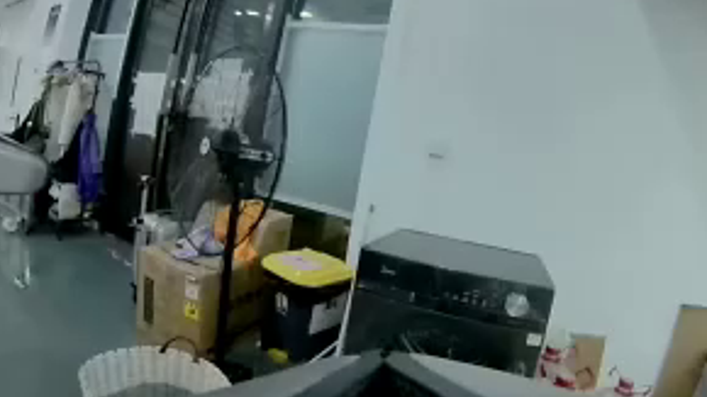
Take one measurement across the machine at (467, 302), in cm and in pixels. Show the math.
Real size ≈ 59.0 cm
Endpoints: (355, 287), (550, 314)
Size in the image = sqrt((550 - 355)^2 + (314 - 287)^2) = 197 px
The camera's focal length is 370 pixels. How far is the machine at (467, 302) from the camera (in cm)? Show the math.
Depth = focal length * real size / size in the image = 370 * 59.0 / 197 = 110.8 cm
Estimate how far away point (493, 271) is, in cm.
107.2
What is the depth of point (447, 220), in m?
1.812
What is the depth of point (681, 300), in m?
1.462
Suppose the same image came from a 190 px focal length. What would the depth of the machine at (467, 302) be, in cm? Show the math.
Depth = focal length * real size / size in the image = 190 * 59.0 / 197 = 56.9 cm
